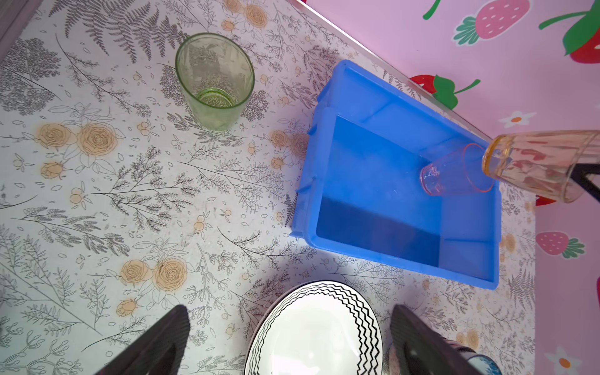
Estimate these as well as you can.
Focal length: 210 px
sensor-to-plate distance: 315 millimetres
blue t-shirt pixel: not in frame
